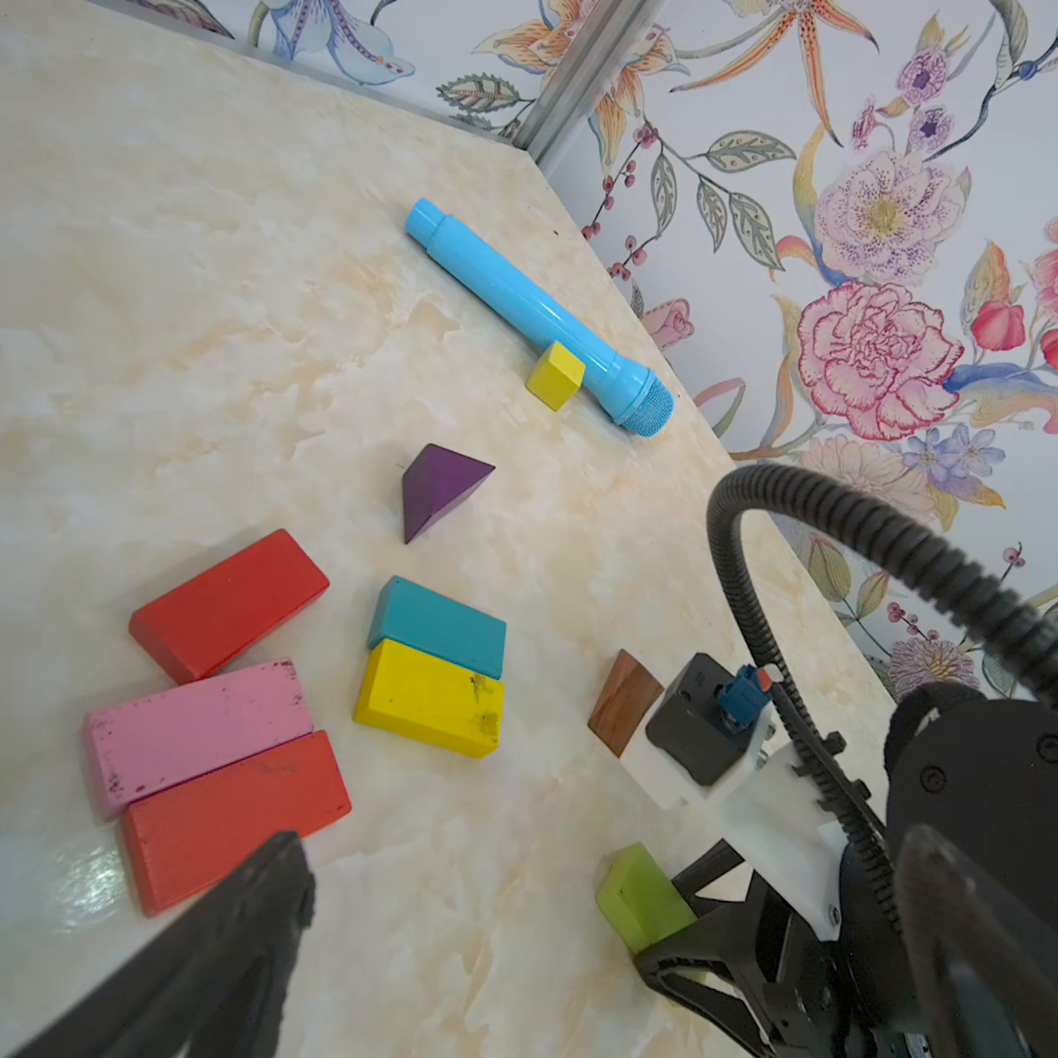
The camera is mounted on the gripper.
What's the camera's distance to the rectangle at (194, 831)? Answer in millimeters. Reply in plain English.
The rectangle at (194, 831) is at a depth of 184 mm.
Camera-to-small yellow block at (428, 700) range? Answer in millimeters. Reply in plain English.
Relative to the camera, the small yellow block at (428, 700) sits at a depth of 254 mm.
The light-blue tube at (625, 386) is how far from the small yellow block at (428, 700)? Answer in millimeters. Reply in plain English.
Measured point to point, the small yellow block at (428, 700) and the light-blue tube at (625, 386) are 285 mm apart.
